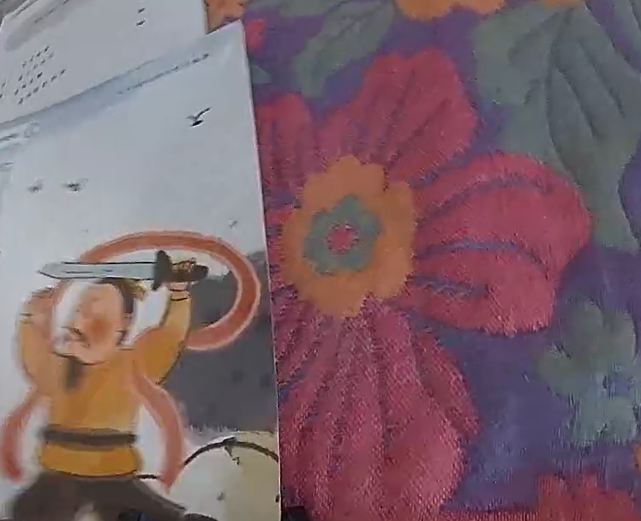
depth to the flowered cloth seen at <583, 212>: 11.6 cm
camera range to the point at <627, 301>: 10.4 cm
the point at <74, 398> distance from viewpoint: 13.5 cm
point-to-point distance the point at <480, 485>–the flowered cloth seen at <583, 212>: 6.7 cm
the point at <480, 485>/the point at <368, 278> farther from lens: the point at <368, 278>
extra depth of the point at <266, 50> over the point at <637, 348>: 8.2 cm
distance from camera to the point at <397, 291>: 12.4 cm
